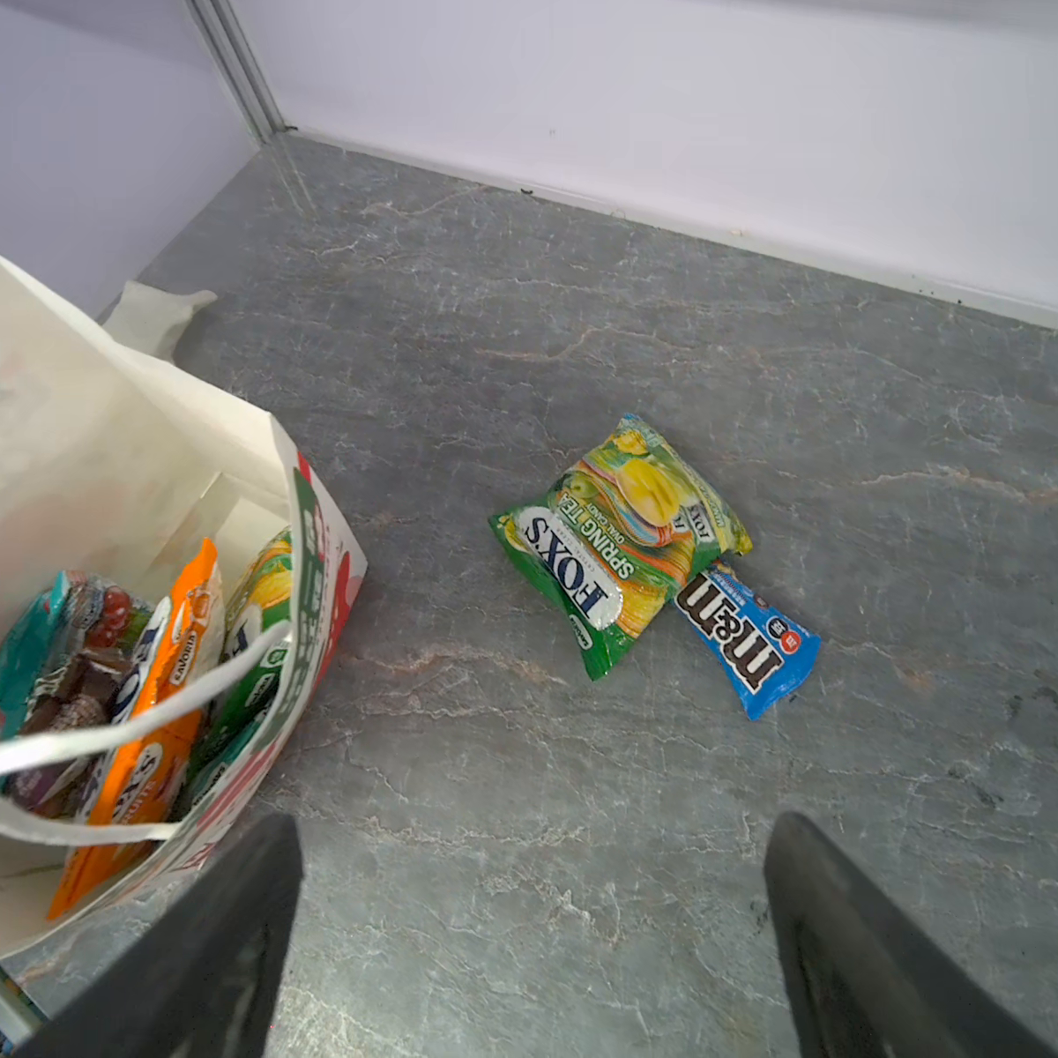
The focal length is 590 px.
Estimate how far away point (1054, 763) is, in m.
0.341
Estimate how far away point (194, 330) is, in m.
0.595
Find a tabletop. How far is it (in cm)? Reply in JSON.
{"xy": [958, 459], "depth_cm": 43.0}
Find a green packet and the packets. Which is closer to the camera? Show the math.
Green packet: pixel (619, 540), depth: about 38.8 cm
Packets: pixel (114, 677), depth: about 25.1 cm
Comparison: 25.1 < 38.8
Closer: packets
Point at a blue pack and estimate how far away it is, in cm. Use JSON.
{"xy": [747, 642], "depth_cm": 36.6}
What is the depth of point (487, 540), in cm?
44.9
